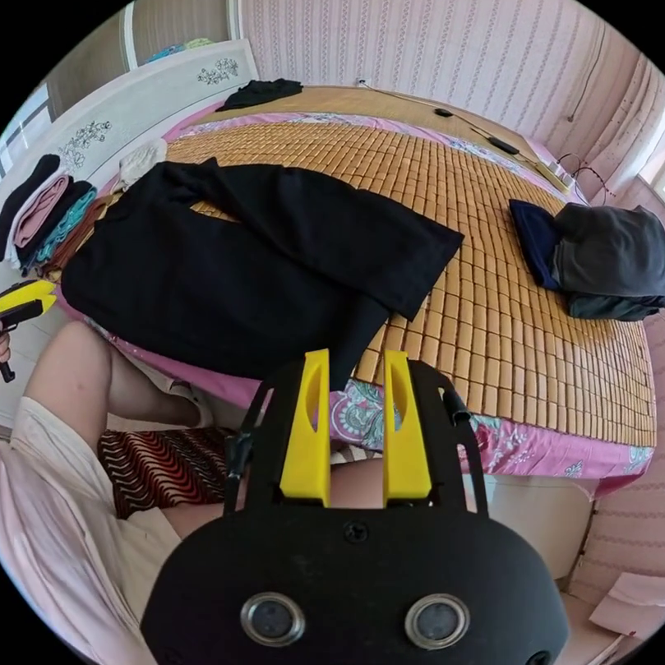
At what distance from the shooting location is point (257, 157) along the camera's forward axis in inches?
21.37

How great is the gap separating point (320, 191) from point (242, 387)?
0.392m

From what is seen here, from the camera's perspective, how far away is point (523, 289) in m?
0.329

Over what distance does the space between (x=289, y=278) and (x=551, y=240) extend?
1.785 ft

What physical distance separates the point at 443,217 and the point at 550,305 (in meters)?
0.278

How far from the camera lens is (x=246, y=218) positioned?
381mm

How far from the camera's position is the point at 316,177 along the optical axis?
0.448 metres

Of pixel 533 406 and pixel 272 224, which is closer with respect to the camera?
pixel 533 406

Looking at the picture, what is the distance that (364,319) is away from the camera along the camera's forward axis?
0.281 m

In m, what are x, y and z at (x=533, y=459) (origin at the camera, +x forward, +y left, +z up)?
(0.225, -0.299, -0.187)

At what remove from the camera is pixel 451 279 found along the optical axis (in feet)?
1.103

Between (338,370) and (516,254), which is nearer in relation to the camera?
(338,370)

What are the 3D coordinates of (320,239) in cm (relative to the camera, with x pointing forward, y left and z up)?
(35.3, 2.2, 14.8)

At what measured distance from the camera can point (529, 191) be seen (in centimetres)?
50.9

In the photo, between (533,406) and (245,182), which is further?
(245,182)

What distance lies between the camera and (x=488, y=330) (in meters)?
0.297

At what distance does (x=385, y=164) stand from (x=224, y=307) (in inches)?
20.68

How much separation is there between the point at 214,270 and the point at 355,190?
312mm

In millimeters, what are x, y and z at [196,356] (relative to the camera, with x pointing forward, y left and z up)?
(296, 193, -30)

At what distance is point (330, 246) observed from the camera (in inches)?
13.60

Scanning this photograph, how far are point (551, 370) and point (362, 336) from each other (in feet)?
1.065
